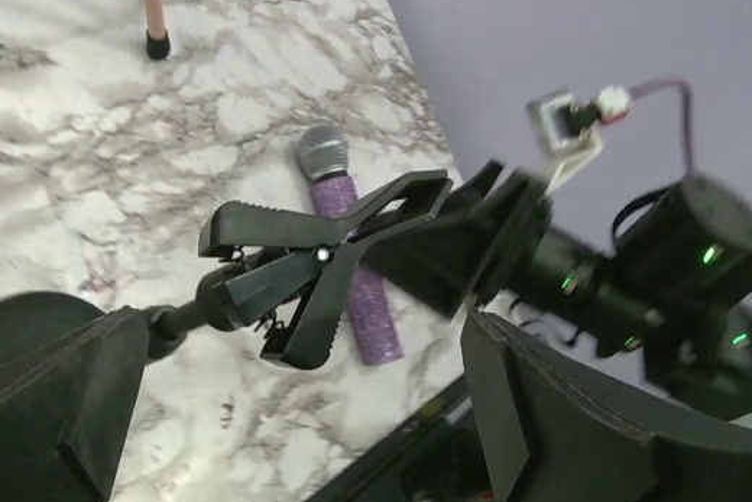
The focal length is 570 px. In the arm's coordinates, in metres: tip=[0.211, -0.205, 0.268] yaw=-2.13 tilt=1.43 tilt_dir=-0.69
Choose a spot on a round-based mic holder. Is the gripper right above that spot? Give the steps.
Round-based mic holder: at (26, 321)
Where the gripper would land: (288, 330)
Offset right in the picture ≈ -0.008 m
Offset up in the picture ≈ 0.069 m
Picture right, in the arm's axes = (cos(yaw), sin(yaw)) = (cos(-2.13), sin(-2.13)) = (-0.531, -0.848)
Picture up, in the arm's axes = (-sin(yaw), cos(yaw)) = (0.848, -0.531)
Move = offset right · picture right + offset up · picture up = -0.008 · (-0.531, -0.848) + 0.069 · (0.848, -0.531) = (0.063, -0.030) m
Target = tip + move = (0.211, -0.205) + (0.063, -0.030) = (0.274, -0.235) m
Distance to move = √(0.063² + (-0.030)²) = 0.070 m
Lined up (within 0.02 m)? 0.070 ≥ 0.02, so no
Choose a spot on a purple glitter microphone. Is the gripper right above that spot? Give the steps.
Purple glitter microphone: at (321, 152)
Where the gripper would land: (288, 330)
Offset right in the picture ≈ 0.199 m
Offset up in the picture ≈ 0.294 m
Picture right, in the arm's axes = (cos(yaw), sin(yaw)) = (cos(-2.13), sin(-2.13)) = (-0.531, -0.848)
Picture up, in the arm's axes = (-sin(yaw), cos(yaw)) = (0.848, -0.531)
Move = offset right · picture right + offset up · picture up = 0.199 · (-0.531, -0.848) + 0.294 · (0.848, -0.531) = (0.144, -0.325) m
Target = tip + move = (0.211, -0.205) + (0.144, -0.325) = (0.355, -0.530) m
Distance to move = √(0.144² + (-0.325)²) = 0.355 m
Lined up (within 0.02 m)? 0.355 ≥ 0.02, so no
